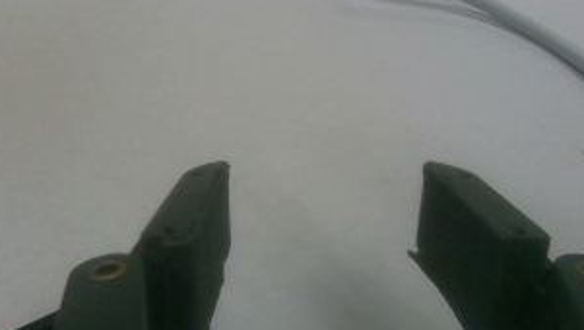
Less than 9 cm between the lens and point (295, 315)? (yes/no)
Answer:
no
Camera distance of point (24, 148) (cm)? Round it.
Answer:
18 cm
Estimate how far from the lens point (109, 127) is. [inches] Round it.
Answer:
7 in
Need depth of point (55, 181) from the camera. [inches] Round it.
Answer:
7 in
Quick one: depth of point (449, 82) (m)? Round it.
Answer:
0.19 m
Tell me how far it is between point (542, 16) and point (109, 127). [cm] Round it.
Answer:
22 cm
